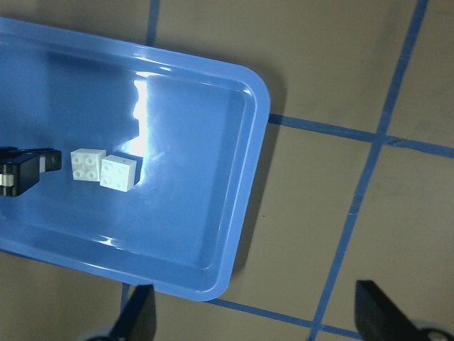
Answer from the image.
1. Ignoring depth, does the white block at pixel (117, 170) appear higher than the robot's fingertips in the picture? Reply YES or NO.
YES
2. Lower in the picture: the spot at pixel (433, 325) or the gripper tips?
the spot at pixel (433, 325)
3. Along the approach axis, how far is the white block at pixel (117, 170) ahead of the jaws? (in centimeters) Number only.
20.2
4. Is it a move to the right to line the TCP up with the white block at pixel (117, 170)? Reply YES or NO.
NO
